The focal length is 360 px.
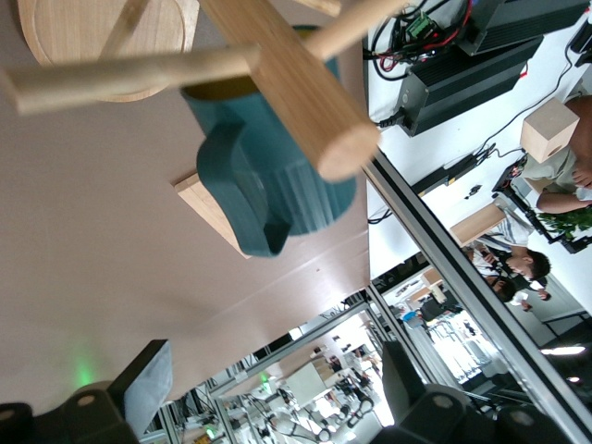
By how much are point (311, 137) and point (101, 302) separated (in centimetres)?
70.6

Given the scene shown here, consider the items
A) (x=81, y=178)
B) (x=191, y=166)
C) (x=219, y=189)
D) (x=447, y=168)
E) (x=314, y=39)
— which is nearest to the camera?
(x=314, y=39)

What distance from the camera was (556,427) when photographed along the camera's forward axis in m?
0.10

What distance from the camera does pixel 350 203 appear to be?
0.23 meters

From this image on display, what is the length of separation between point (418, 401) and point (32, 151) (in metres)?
0.43

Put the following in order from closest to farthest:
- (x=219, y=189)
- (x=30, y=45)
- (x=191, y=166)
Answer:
(x=219, y=189), (x=30, y=45), (x=191, y=166)

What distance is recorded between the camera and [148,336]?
0.94m

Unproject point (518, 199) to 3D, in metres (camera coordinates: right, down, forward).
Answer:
(0.918, -0.111, 1.487)

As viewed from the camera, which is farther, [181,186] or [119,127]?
[181,186]

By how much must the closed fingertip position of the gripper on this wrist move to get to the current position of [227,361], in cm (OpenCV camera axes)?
(-31.4, 54.9, 145.2)

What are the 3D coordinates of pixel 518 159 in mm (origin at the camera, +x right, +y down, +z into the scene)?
(830, -251, 1344)

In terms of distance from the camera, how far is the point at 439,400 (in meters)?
0.10

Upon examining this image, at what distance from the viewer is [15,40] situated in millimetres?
293

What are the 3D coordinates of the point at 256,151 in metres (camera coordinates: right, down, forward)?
(-0.020, -0.036, 0.171)

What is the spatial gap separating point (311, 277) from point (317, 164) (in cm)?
113.8

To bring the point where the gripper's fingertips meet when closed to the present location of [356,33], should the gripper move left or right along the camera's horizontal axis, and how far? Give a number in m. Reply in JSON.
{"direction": "right", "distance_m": 0.030}

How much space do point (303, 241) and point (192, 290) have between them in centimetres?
30.1

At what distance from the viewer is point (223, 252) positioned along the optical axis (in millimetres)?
769

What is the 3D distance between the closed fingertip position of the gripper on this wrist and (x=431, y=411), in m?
0.08

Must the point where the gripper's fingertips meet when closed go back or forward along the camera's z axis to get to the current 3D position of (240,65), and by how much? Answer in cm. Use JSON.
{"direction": "back", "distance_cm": 3.9}

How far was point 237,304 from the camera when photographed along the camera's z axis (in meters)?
1.08

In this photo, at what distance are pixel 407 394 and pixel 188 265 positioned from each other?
0.67 metres

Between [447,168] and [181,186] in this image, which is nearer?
[181,186]

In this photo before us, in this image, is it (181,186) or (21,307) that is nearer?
(181,186)

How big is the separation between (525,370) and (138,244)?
60.7 cm

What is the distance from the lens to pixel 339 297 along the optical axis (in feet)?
5.66

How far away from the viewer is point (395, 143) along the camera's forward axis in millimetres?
767
